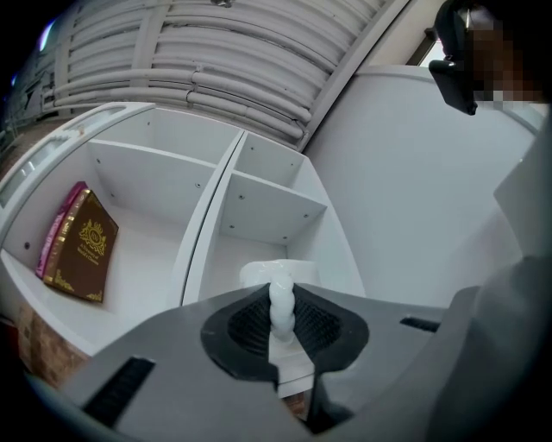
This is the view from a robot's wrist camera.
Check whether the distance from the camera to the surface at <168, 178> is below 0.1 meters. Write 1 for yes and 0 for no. 0
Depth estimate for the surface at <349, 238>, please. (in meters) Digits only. 0.622
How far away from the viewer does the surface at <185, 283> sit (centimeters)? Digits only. 11.3
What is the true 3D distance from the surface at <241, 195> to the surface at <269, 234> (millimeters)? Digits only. 176
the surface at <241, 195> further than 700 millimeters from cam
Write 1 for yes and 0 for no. 0
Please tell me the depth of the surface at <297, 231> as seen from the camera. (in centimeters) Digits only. 42.3
